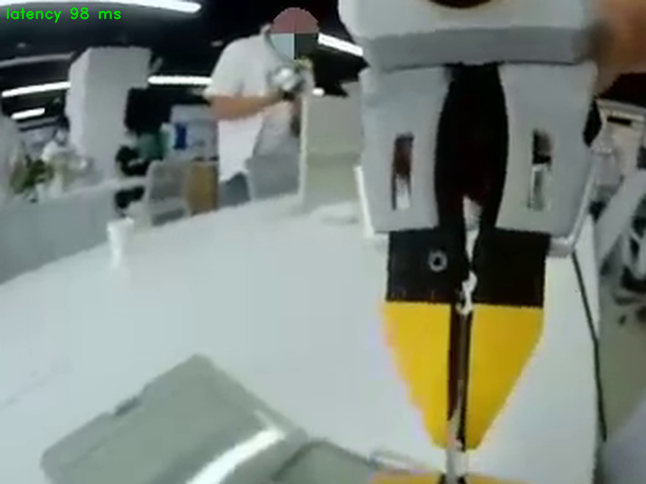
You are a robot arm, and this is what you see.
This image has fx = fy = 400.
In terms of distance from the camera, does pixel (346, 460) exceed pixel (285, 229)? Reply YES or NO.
NO

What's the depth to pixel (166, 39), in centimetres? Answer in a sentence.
I'd say 414.3 cm.

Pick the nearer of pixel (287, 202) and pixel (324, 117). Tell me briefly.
Closer: pixel (324, 117)

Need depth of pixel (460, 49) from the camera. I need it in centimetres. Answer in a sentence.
The camera is 11.0 cm from pixel (460, 49).

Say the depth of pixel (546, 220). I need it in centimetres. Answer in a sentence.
The depth is 9.9 cm.

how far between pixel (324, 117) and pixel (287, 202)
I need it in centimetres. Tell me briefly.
40.5 cm or so.

